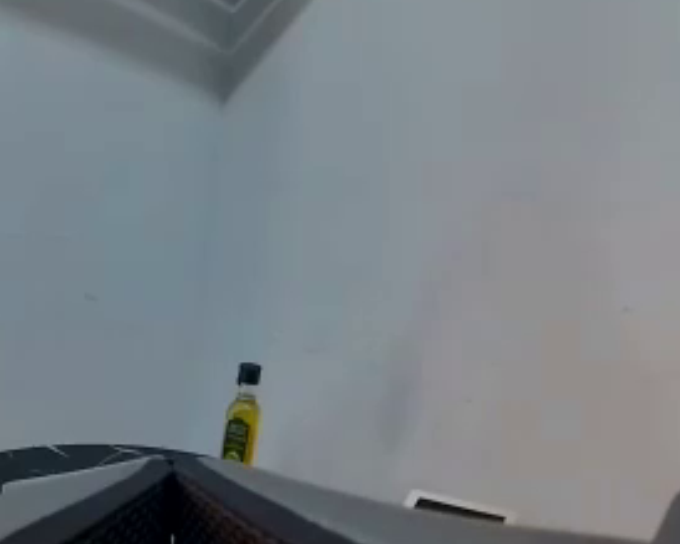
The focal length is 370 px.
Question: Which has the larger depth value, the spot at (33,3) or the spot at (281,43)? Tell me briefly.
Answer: The spot at (281,43) sits farther back.

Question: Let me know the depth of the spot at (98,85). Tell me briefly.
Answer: Estimated at 73.6 cm.

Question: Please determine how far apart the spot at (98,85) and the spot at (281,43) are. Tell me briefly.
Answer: Straight line: 56.1 cm.

